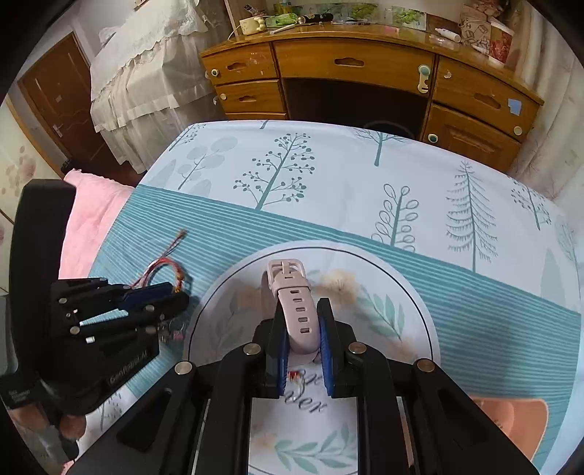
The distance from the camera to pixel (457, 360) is 12.5 cm.
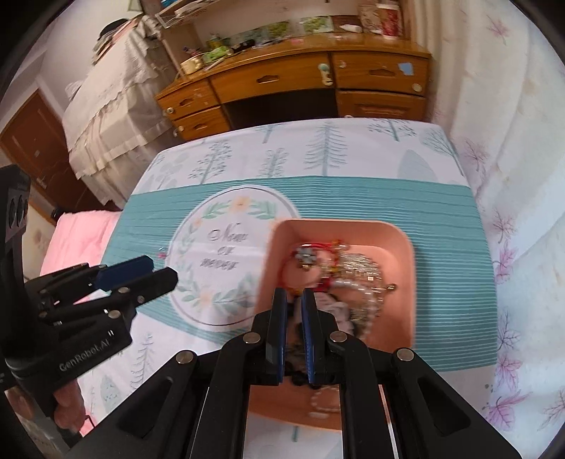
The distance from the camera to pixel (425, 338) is 16.3 cm.
